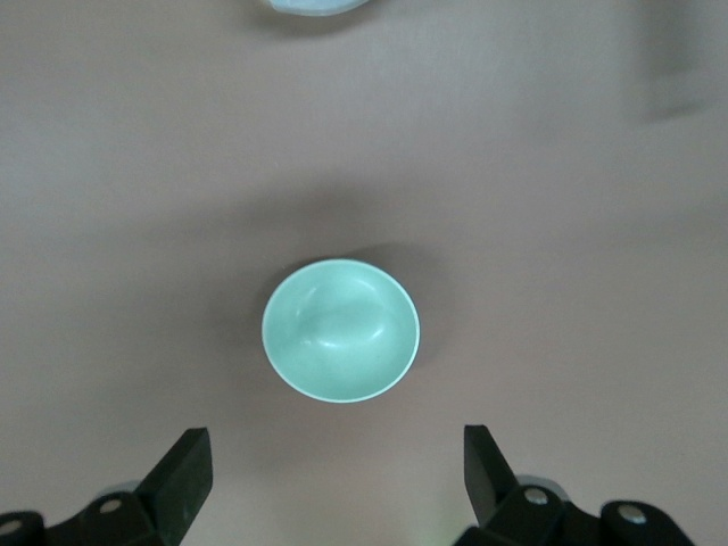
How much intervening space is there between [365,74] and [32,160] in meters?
0.30

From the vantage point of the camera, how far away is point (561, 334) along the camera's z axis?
431mm

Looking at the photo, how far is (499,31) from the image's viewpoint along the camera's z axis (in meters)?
0.35

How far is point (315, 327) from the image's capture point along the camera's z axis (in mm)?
422

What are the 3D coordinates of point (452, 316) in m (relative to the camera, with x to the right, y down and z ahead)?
(0.083, 0.041, 0.427)

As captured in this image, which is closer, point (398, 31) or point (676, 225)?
point (398, 31)

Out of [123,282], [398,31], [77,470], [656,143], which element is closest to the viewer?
[398,31]

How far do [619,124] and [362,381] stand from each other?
32.0 cm

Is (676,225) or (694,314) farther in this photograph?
(694,314)

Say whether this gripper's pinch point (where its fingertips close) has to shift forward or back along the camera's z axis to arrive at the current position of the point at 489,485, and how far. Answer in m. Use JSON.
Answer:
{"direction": "back", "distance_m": 0.047}

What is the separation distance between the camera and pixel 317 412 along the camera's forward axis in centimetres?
46.0

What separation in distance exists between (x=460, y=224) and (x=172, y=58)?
0.28 meters

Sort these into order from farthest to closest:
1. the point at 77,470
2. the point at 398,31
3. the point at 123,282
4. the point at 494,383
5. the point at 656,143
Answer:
the point at 77,470, the point at 494,383, the point at 123,282, the point at 656,143, the point at 398,31

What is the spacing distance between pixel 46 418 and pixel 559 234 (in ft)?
1.81

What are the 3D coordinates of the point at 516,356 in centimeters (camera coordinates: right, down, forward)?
(15.0, 8.2, 44.0)

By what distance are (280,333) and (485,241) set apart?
8.11 inches

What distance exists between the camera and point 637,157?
0.38m

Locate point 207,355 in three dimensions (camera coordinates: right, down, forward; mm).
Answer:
(-159, 81, 438)

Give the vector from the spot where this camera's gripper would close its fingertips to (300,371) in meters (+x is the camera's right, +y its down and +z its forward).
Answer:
(-0.051, 0.031, 0.248)

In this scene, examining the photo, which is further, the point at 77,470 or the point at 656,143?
the point at 77,470

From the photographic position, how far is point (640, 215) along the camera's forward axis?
0.39 metres

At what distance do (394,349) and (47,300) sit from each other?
13.22 inches

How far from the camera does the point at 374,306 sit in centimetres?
41.7

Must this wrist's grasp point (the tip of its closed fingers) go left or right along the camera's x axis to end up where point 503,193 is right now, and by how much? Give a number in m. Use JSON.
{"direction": "right", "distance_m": 0.131}

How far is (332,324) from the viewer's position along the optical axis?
1.387 ft

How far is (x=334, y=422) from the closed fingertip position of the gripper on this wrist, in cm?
31.6

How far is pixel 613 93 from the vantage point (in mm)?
363
